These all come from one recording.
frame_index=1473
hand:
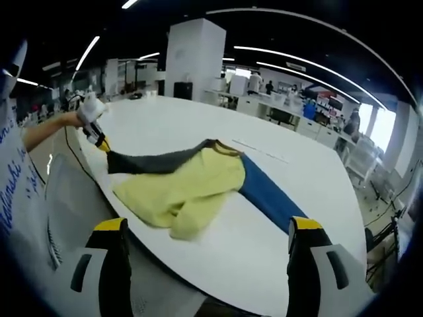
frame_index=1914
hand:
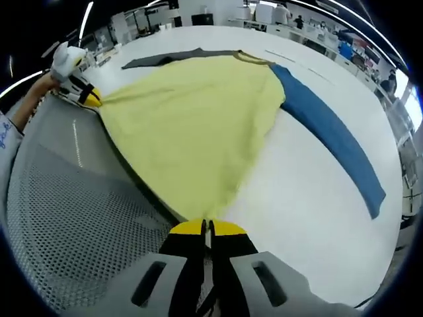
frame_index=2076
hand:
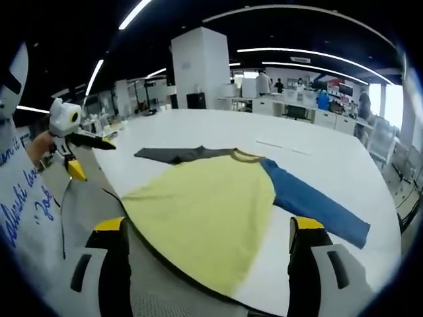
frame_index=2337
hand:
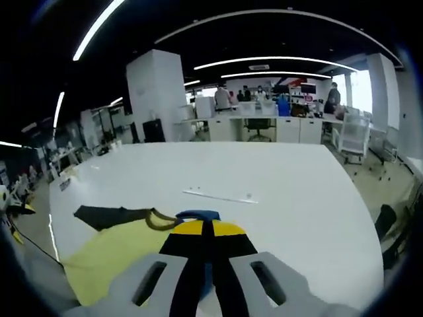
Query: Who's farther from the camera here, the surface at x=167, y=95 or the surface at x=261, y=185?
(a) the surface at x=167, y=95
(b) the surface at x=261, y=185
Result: a
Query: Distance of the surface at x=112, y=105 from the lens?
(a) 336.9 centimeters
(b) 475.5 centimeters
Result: b
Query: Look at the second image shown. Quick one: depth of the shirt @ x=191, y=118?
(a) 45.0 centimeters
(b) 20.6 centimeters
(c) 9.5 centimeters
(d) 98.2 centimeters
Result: b
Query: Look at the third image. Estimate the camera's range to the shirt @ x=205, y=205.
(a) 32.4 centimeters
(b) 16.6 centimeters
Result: a
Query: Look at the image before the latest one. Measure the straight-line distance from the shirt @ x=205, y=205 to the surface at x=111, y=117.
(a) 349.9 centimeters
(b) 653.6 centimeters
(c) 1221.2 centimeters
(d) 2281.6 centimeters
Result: b
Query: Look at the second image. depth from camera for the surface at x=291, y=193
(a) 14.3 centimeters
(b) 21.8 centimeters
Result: a
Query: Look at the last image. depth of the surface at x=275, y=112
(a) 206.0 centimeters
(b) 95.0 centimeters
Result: a
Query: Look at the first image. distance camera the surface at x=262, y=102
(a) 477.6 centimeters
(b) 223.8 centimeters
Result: b
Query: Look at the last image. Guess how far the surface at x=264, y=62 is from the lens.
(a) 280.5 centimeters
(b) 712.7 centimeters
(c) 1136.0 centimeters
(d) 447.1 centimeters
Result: d
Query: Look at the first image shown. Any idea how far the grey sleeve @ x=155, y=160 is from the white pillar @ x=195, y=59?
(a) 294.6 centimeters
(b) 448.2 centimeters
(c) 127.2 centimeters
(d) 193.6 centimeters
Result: a
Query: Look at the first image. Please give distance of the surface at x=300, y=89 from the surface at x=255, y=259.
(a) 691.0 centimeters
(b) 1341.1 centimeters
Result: a
